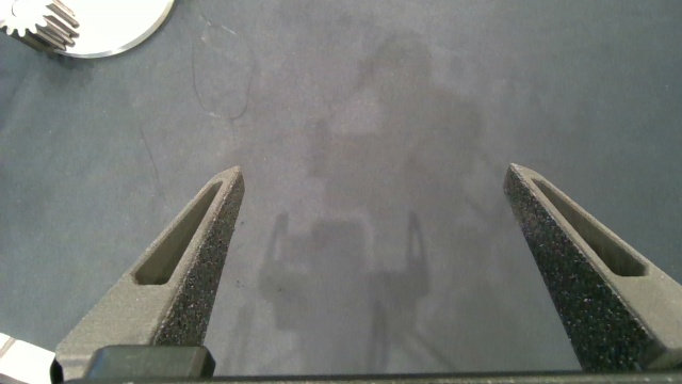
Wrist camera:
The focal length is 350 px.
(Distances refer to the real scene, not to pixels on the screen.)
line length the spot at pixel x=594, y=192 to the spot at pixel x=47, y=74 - 44.7 centimetres
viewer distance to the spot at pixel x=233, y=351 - 26.0 centimetres
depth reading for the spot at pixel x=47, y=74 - 26.9 centimetres
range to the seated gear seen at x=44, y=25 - 23.7 centimetres
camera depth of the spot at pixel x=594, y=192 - 28.2 centimetres
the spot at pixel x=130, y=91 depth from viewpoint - 27.1 centimetres
